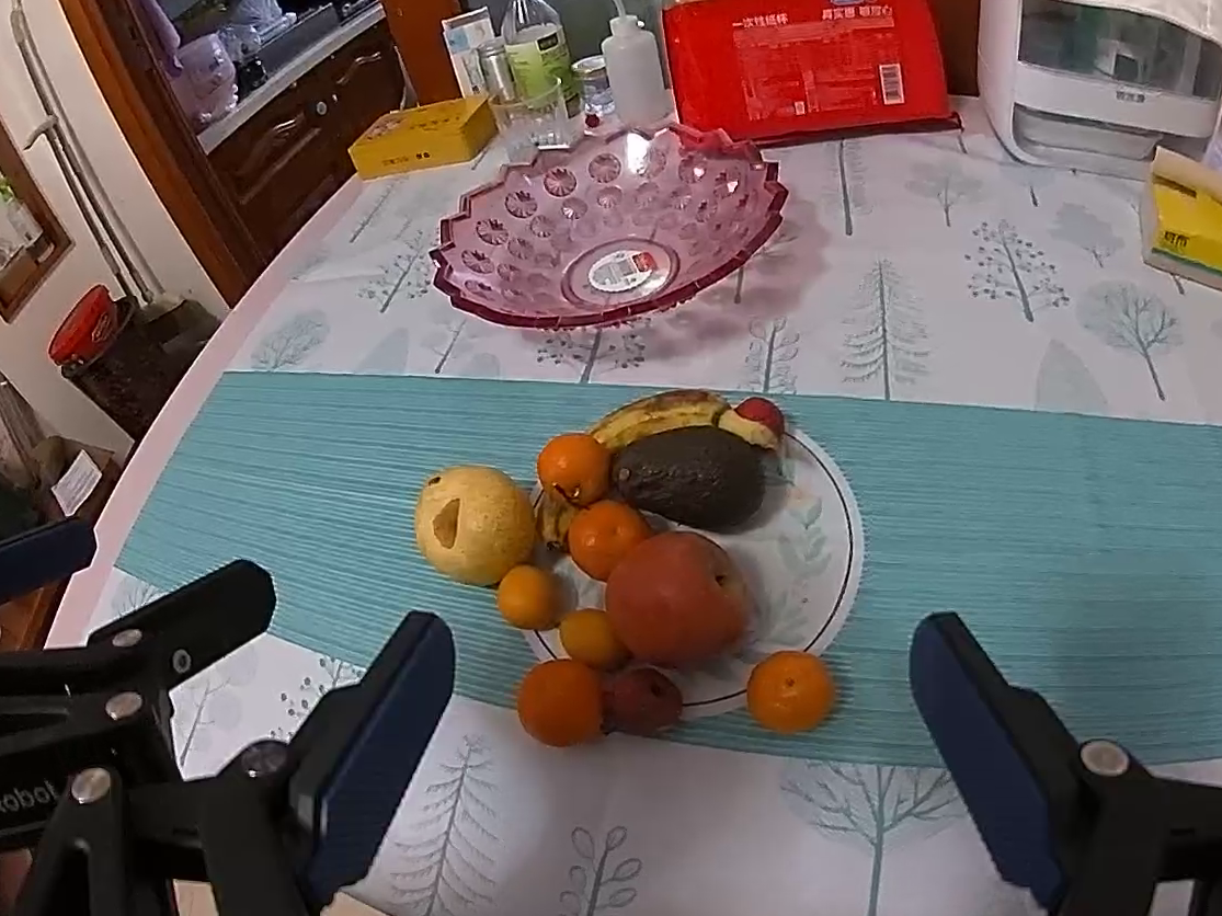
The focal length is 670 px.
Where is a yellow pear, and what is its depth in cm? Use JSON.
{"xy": [475, 515], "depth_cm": 34.5}
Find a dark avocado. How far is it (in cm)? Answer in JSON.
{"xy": [700, 476], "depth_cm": 34.4}
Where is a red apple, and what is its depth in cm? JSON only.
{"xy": [676, 594], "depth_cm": 30.0}
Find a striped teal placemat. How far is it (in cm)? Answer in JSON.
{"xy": [1181, 584], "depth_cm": 30.5}
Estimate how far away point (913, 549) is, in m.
0.354
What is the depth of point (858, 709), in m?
0.305
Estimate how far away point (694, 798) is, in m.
0.289
